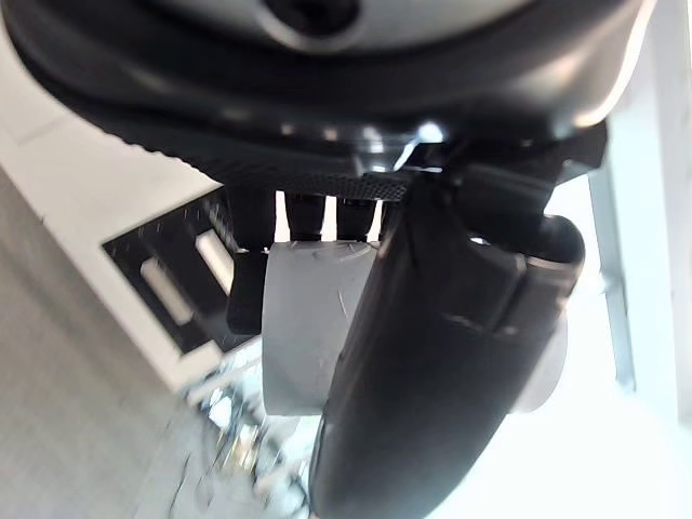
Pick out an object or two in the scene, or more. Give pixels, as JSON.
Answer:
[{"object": "cup", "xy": [315, 325]}]

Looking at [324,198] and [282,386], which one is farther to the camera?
[324,198]

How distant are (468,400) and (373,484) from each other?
0.106ft

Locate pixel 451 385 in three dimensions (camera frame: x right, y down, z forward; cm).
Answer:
(1.7, 2.1, 6.1)

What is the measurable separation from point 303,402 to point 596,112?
0.325 ft

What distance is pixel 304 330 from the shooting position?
0.101 metres

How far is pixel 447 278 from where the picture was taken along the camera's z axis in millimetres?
54

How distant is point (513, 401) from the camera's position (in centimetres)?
6.3

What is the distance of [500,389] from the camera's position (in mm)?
61

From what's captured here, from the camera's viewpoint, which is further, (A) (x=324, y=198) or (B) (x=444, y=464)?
(A) (x=324, y=198)

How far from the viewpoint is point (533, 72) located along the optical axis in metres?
0.042

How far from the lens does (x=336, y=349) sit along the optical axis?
100 mm

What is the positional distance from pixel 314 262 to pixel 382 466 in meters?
0.063

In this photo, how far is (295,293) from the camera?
0.345 feet

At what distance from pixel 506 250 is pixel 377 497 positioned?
0.063 meters

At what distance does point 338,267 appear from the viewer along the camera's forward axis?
10.9 cm

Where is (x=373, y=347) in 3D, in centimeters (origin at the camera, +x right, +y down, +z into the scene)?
(0.3, 1.4, 6.2)

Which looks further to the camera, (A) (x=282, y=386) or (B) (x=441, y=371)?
(A) (x=282, y=386)
